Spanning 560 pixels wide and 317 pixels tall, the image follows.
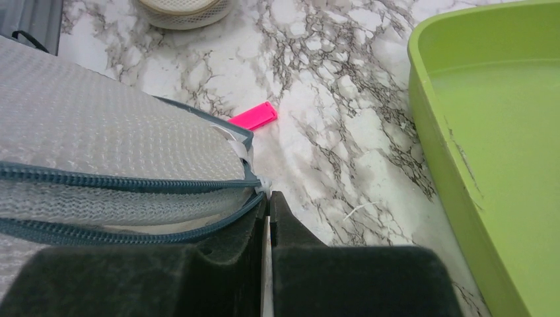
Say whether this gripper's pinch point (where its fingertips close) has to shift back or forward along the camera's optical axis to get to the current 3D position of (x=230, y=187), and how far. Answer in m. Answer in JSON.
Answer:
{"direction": "back", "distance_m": 0.020}

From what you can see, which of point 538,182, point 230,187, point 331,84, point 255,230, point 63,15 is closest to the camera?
point 255,230

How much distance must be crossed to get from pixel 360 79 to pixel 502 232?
0.221 m

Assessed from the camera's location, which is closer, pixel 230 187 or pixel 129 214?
pixel 129 214

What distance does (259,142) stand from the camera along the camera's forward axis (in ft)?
1.050

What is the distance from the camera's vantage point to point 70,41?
43.9cm

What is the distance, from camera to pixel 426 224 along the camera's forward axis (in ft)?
0.860

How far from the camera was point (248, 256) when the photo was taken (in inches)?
2.66

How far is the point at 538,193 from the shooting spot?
26.9 centimetres

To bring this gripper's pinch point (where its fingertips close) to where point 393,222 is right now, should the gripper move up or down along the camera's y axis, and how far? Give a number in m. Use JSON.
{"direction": "down", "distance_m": 0.039}

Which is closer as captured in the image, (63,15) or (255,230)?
(255,230)

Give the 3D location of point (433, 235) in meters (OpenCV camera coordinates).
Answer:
(0.137, 0.068, 0.257)

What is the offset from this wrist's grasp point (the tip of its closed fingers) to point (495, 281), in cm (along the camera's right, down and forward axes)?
(15.0, 6.3, 4.1)

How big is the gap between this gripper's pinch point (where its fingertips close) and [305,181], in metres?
0.146

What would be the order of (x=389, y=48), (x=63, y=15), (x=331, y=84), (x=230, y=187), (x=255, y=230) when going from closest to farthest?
(x=255, y=230) < (x=230, y=187) < (x=331, y=84) < (x=389, y=48) < (x=63, y=15)

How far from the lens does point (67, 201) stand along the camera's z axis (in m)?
0.088

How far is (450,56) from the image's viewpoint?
327 millimetres

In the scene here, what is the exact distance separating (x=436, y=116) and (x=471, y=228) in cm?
8.8

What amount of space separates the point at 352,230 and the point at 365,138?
0.105 metres

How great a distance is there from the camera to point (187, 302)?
35 millimetres

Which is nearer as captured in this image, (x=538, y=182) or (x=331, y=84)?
(x=538, y=182)

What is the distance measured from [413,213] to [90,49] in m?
0.490

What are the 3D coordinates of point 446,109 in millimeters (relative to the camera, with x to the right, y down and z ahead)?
(187, -57, 323)

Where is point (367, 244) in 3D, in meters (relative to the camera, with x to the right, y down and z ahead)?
(0.078, 0.077, 0.262)

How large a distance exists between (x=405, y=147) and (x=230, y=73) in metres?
0.236

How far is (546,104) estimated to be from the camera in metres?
0.320

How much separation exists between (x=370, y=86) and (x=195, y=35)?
26.8 cm
